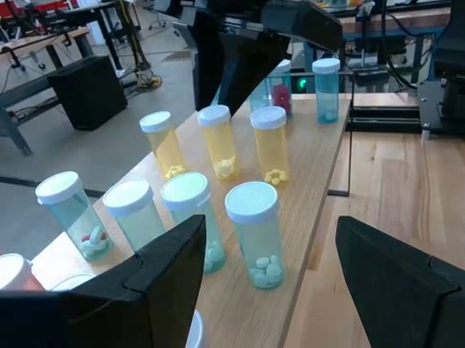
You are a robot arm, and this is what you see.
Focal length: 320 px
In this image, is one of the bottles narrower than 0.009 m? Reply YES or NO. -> NO
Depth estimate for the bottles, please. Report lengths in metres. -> 0.153 m
